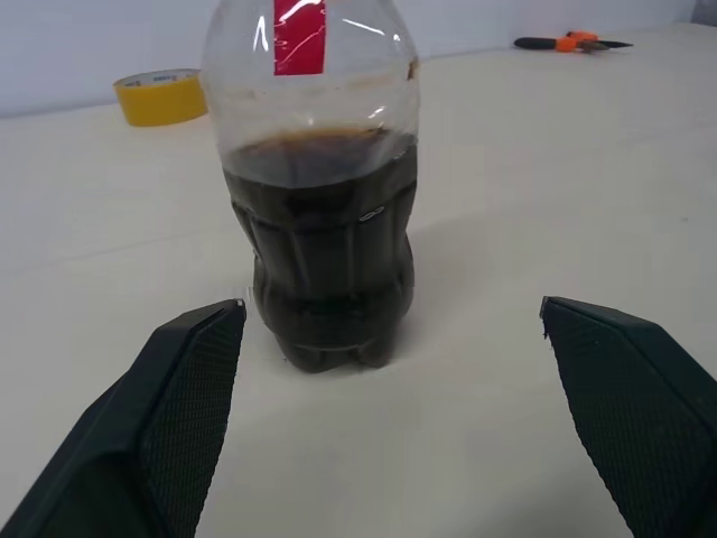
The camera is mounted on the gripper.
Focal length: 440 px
1. camera to the bottle at pixel (320, 191) distance pls
12.4 centimeters.
2. Pick the nearer of point (629, 461) and point (264, 242).
Point (629, 461).
3. which is deeper point (336, 285) or point (592, 358)
Point (336, 285).
4. What's the range from the camera to point (559, 368)?
9.6 centimeters.
5. From the bottle at pixel (320, 191), how far is point (333, 326)?
5.1 centimeters.
6. i need the depth for point (333, 326)
15.3 centimeters.
7. How far into the scene is point (409, 379), counting from the camera?
17.3 centimeters.
